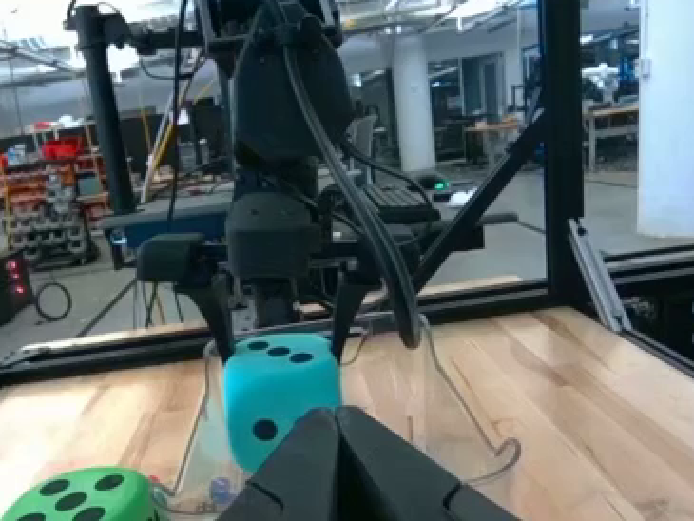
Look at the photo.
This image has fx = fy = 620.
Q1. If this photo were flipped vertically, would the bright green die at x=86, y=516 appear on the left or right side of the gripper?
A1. Left

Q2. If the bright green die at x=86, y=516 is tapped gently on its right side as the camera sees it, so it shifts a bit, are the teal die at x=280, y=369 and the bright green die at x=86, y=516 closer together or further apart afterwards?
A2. Further apart

